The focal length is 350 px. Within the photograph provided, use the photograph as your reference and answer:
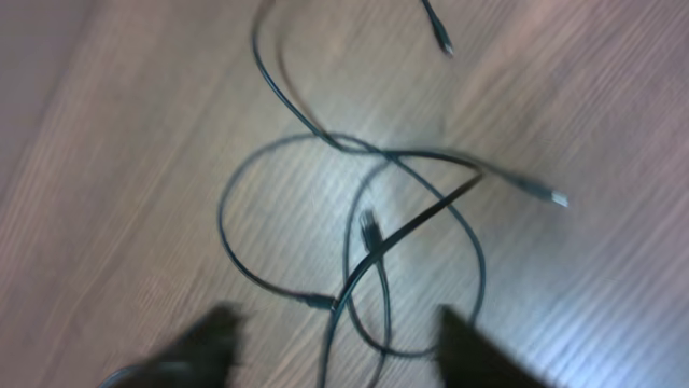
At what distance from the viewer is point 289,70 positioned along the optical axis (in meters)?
0.334

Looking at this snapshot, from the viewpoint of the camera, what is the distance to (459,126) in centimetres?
30.4

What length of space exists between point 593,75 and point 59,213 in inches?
21.79

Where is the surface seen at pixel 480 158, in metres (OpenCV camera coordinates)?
(0.121, -0.029, 0.302)

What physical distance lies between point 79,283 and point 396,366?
0.363m

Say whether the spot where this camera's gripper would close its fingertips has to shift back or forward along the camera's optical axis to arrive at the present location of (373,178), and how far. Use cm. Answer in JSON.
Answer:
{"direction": "forward", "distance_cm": 22.7}

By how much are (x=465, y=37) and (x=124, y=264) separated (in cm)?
41.4

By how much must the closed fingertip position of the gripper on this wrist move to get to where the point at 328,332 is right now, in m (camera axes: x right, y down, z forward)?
(-0.012, 0.100, 0.241)

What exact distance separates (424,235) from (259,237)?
6.27 inches

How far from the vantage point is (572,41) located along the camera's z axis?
283mm

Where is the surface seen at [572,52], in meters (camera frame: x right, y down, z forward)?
(0.189, -0.115, 0.284)

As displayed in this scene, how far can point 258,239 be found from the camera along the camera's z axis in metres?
0.347

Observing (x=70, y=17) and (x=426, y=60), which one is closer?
(x=426, y=60)

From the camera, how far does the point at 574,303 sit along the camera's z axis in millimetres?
291

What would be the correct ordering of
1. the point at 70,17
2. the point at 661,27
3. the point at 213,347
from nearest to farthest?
1. the point at 213,347
2. the point at 661,27
3. the point at 70,17

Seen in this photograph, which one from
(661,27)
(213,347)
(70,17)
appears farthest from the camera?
(70,17)

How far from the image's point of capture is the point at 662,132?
273 mm

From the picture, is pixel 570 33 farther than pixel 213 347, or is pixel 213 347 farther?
pixel 570 33

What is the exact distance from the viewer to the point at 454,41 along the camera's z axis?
302 mm

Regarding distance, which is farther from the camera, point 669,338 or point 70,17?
point 70,17

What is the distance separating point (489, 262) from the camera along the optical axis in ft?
0.996

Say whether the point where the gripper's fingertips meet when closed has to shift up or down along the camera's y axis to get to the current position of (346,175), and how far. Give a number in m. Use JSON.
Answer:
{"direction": "up", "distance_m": 0.051}

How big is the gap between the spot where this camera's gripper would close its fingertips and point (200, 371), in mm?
38

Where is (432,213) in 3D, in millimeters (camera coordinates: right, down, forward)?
(81, 19, 312)

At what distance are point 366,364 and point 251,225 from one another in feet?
0.570

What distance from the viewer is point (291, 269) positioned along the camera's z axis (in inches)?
13.46

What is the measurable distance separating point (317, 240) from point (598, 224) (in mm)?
241
